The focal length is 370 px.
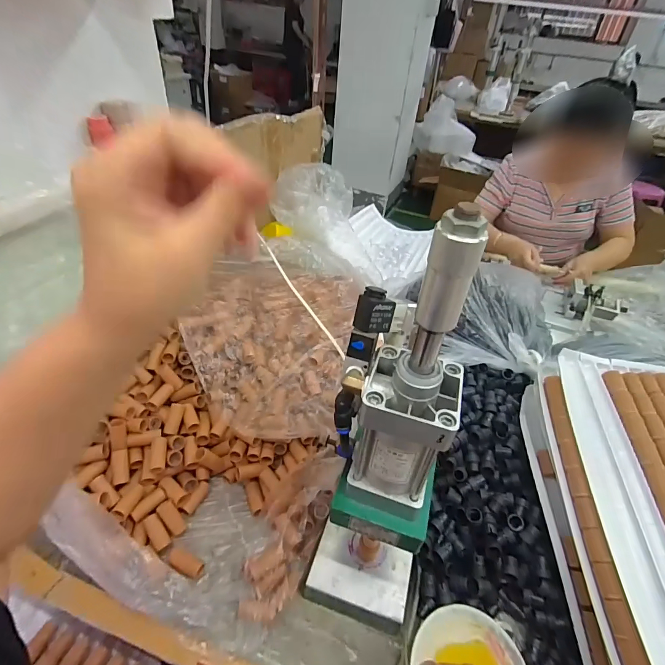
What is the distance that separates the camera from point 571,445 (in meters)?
0.488

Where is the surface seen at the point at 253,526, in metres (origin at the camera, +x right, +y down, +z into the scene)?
(-0.117, 0.285, 0.564)

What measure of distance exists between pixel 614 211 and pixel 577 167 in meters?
0.196

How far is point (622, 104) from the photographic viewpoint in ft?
2.940

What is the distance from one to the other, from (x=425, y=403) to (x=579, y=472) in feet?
1.074

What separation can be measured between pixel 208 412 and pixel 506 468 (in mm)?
483

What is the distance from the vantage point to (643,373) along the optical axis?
0.546m

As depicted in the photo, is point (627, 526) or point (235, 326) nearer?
point (627, 526)

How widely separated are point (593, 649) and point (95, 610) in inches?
22.86

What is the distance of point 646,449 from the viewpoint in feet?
1.552

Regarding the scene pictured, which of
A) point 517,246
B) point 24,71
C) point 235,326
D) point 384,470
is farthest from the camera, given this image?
point 517,246

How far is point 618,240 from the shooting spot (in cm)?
111.3

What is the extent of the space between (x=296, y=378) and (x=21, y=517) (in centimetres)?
41.1

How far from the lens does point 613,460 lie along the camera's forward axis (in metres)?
0.471

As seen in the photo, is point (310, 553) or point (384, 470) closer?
point (384, 470)

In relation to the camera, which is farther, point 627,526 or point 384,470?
point 627,526

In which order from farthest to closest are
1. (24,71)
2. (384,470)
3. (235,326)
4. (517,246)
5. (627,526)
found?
1. (517,246)
2. (235,326)
3. (24,71)
4. (627,526)
5. (384,470)

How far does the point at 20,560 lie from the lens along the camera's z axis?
0.468 meters

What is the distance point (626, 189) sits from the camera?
108.5 centimetres

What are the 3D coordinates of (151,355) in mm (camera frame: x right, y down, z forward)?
(-304, 37, 639)

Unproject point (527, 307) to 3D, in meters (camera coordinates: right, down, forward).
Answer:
(0.387, -0.050, 0.718)

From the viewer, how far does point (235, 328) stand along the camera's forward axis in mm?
687

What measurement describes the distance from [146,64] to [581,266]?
1.135 metres
